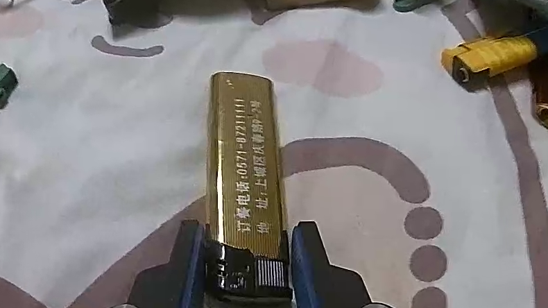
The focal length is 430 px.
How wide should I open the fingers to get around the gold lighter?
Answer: Somewhere near 2.3 centimeters.
